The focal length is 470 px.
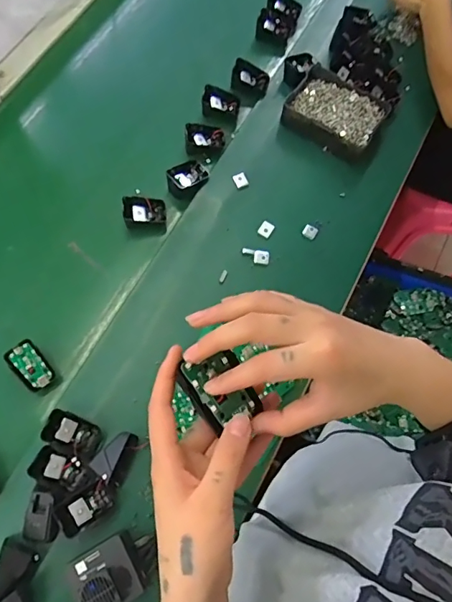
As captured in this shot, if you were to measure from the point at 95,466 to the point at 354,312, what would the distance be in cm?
61.2

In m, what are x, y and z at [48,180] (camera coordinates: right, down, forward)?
(-0.302, -0.204, 0.798)

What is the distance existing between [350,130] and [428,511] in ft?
2.241

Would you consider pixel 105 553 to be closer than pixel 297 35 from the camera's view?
Yes

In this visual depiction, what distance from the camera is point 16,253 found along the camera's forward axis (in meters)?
0.728

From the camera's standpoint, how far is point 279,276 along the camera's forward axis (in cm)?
75.7

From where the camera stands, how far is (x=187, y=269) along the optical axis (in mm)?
726

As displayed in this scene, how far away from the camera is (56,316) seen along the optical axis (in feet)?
2.341

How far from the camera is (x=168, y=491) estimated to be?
11.97 inches

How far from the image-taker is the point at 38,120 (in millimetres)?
870

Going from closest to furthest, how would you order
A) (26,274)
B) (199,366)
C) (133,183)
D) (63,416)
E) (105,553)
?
(199,366) → (105,553) → (63,416) → (26,274) → (133,183)

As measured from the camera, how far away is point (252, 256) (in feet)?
2.463

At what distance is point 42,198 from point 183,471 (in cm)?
60.4

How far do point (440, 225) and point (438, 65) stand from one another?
0.415 metres

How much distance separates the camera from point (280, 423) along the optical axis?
0.324 metres

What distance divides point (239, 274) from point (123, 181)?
0.888ft

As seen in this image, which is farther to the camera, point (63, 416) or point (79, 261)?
point (79, 261)

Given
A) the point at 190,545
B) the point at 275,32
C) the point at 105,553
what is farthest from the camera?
the point at 275,32

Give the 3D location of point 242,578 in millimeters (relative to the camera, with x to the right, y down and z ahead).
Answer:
(15, 250, 422)

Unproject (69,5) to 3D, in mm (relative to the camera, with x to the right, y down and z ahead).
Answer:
(-306, -579, 918)

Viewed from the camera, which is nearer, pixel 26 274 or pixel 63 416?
pixel 63 416

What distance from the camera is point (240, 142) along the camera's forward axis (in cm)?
82.1

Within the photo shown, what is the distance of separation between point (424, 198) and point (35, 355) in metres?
0.940
